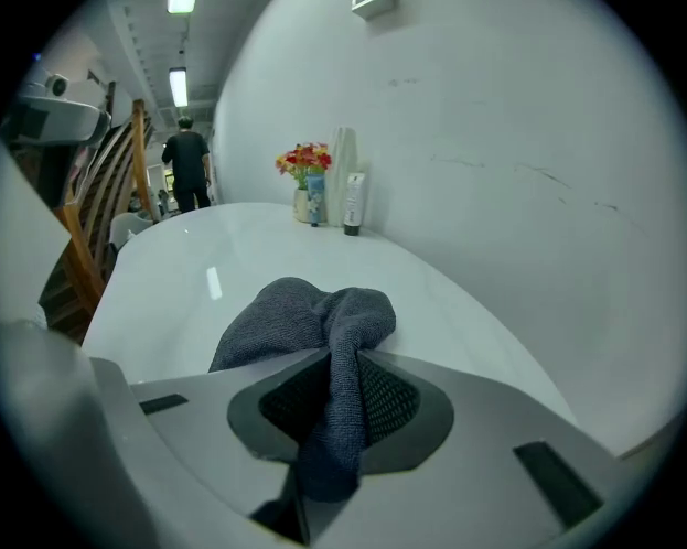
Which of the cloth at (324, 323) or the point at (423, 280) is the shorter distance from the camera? the cloth at (324, 323)
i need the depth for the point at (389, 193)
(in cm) 30.9 cm
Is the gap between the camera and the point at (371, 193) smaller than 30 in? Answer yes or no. yes
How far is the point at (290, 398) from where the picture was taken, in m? 0.065 m
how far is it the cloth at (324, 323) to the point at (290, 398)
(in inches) 2.4 in
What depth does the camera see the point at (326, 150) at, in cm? 29.3 cm
